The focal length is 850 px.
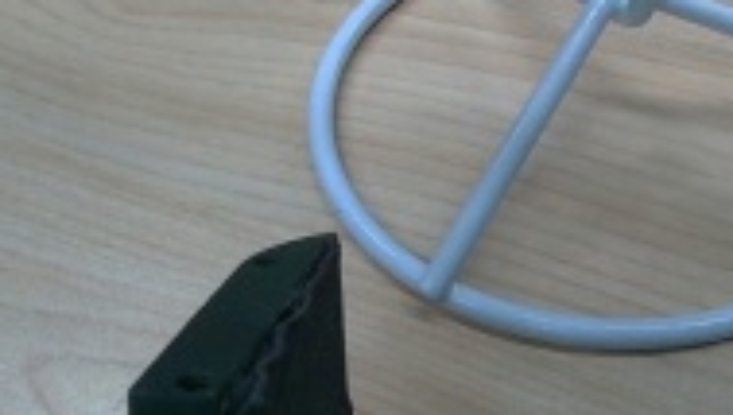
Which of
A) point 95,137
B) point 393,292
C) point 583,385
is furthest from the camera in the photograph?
point 95,137

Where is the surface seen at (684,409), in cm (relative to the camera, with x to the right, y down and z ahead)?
(5.4, 3.4, 13.6)

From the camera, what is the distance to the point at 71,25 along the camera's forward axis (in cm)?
23.8

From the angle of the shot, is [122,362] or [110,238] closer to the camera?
[122,362]

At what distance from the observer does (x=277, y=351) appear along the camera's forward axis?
7.8cm

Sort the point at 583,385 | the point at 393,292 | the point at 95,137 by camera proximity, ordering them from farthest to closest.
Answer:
the point at 95,137, the point at 393,292, the point at 583,385

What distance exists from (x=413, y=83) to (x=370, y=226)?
4.8 cm

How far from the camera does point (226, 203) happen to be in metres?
0.186

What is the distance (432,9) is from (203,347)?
0.516ft

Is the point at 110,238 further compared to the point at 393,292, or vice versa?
the point at 110,238

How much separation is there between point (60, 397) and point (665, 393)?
0.354ft

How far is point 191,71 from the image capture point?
217 millimetres

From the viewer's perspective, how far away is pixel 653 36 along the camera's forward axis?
0.197m

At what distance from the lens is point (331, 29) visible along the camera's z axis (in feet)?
0.722

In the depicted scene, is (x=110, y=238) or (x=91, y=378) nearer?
(x=91, y=378)

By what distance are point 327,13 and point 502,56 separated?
0.162 feet

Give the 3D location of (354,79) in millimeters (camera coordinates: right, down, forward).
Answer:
(-2, -30, 204)

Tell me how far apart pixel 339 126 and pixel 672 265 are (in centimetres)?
8.2

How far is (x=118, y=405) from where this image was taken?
0.522 ft

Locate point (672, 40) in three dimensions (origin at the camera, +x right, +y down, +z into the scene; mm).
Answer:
(74, -41, 195)

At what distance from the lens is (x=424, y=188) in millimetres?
179

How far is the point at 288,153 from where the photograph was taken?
193 mm

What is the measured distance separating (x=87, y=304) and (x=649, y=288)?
109 millimetres
